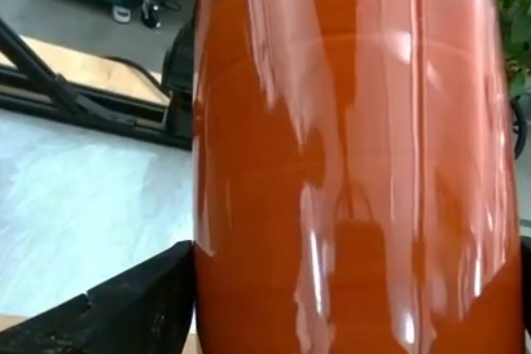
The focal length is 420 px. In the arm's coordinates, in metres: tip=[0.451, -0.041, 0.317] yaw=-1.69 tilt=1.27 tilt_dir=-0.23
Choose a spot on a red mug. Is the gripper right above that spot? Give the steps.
Red mug: pixel (359, 171)
Going straight down, the gripper lands at: (348, 255)
Offset right in the picture: about -0.014 m (as if seen from straight overhead; perspective puts the point's pixel right of the landing spot)
Offset up in the picture: about -0.015 m (as if seen from straight overhead; perspective puts the point's pixel above the landing spot)
Picture right, in the arm's axes = (cos(yaw), sin(yaw)) = (cos(-1.69), sin(-1.69)) = (-0.119, -0.993)
Picture up, in the arm's axes = (-sin(yaw), cos(yaw)) = (0.993, -0.119)
Move = offset right * picture right + offset up * picture up = -0.014 * (-0.119, -0.993) + (-0.015) * (0.993, -0.119) = (-0.013, 0.016) m
New position = tip + move = (0.451, -0.041) + (-0.013, 0.016) = (0.438, -0.025) m
Distance to move = sqrt((-0.013)^2 + 0.016^2) = 0.021 m
Lined up (within 0.02 m)? 0.021 >= 0.02, so no
